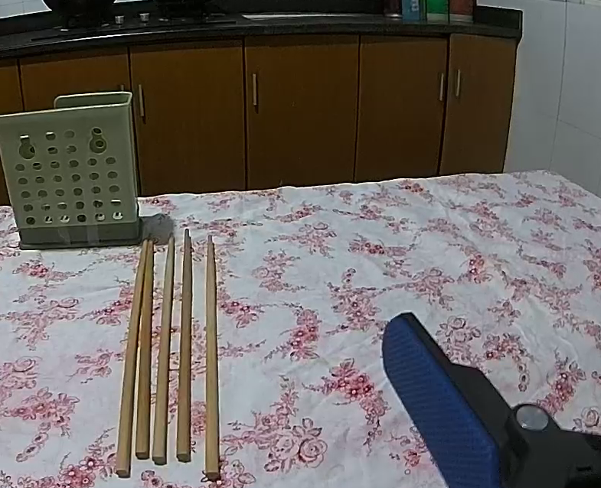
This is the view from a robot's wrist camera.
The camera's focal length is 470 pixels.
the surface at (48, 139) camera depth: 378 millimeters
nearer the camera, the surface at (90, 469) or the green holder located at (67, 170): the surface at (90, 469)
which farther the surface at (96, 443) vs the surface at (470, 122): the surface at (470, 122)
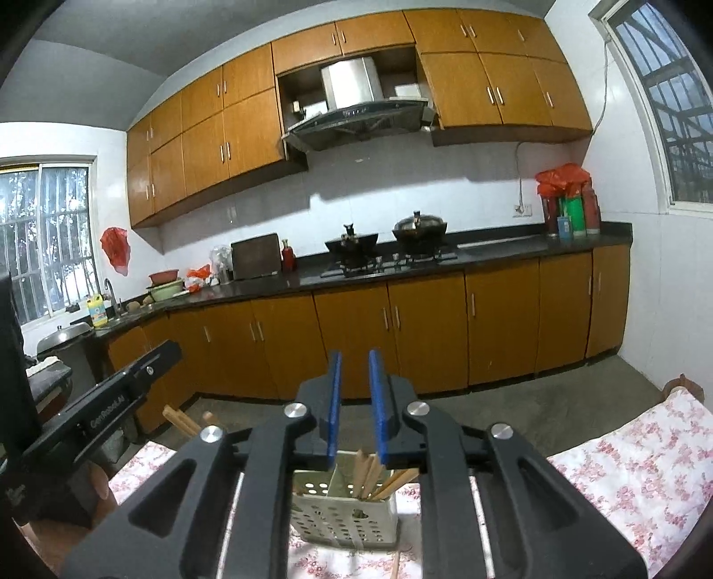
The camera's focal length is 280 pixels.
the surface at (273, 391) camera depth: 1606 millimeters
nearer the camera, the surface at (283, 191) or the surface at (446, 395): the surface at (446, 395)
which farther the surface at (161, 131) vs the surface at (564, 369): the surface at (161, 131)
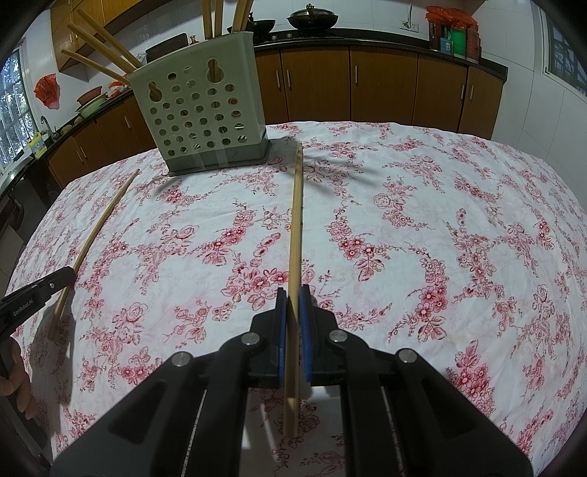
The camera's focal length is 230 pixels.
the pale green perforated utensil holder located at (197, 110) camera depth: 187 millimeters
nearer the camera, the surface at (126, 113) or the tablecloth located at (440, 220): the tablecloth located at (440, 220)
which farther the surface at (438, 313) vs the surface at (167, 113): the surface at (167, 113)
